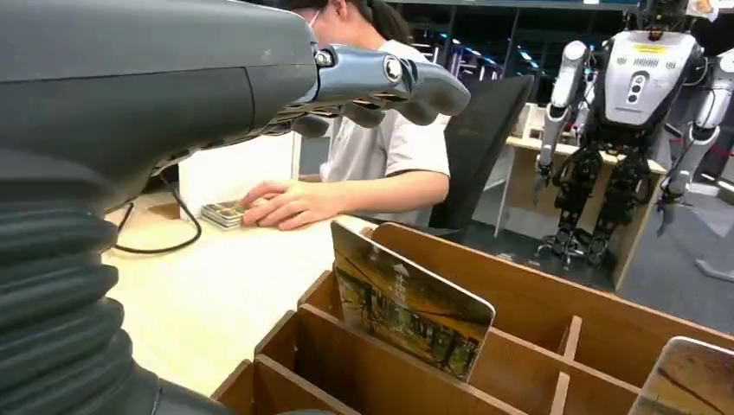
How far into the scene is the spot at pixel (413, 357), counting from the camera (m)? Roughly 0.13m from the viewpoint.
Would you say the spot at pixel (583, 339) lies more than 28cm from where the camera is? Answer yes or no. No.
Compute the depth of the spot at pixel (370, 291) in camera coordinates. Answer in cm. It's roughly 12cm from the lens.
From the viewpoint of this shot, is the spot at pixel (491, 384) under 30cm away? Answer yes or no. Yes.
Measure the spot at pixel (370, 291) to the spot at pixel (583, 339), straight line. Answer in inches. Around 3in, point to point.
